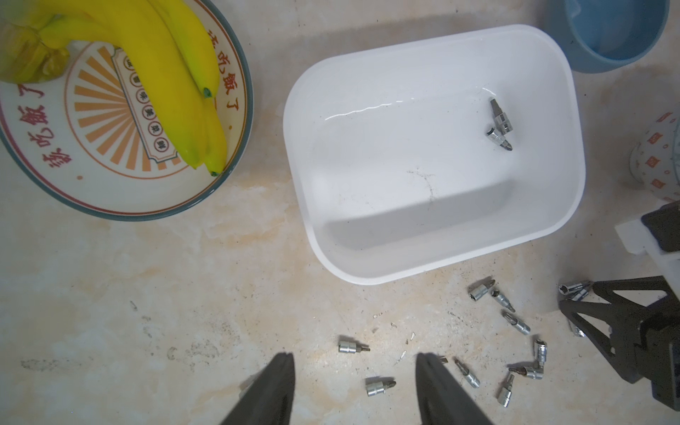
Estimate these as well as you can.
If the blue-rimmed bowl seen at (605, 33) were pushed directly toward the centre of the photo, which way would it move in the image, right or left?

left

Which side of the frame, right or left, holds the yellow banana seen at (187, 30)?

left

